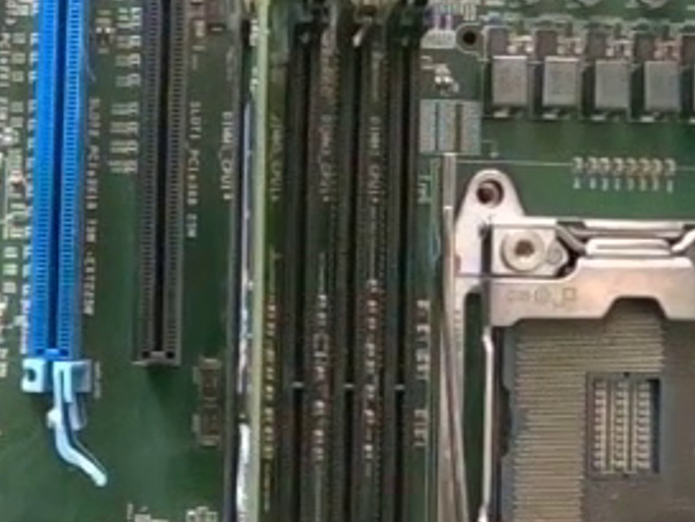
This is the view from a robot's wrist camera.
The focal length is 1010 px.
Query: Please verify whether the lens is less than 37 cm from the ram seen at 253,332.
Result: Yes
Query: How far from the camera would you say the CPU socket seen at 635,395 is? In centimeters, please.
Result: 21.3
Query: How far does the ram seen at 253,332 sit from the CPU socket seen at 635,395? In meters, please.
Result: 0.080
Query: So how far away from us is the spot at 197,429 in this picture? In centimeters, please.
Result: 20.1
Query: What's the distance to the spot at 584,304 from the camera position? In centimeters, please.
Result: 20.7
